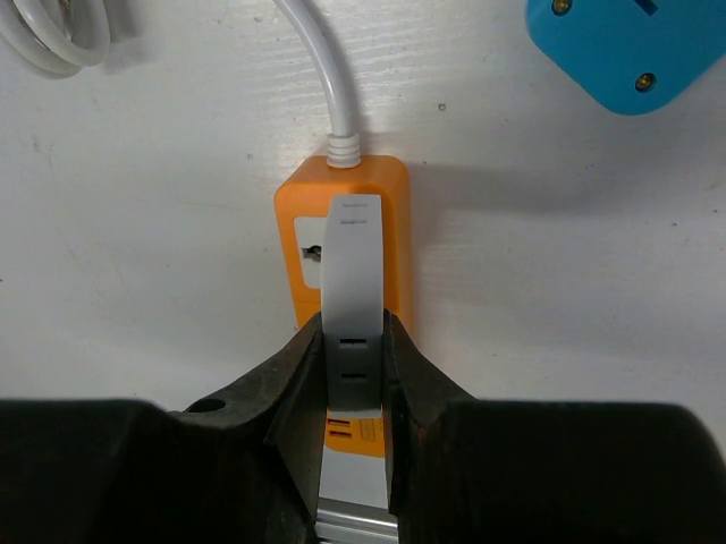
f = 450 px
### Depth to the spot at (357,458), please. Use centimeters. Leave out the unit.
30.1

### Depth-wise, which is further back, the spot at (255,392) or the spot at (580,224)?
spot at (580,224)

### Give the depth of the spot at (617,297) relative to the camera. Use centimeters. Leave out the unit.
19.4

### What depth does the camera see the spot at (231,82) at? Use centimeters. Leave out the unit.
18.4

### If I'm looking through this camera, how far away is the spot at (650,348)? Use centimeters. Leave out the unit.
20.4

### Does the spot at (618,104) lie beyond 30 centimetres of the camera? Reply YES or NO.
NO

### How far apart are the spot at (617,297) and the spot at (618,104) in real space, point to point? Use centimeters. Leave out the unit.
8.8

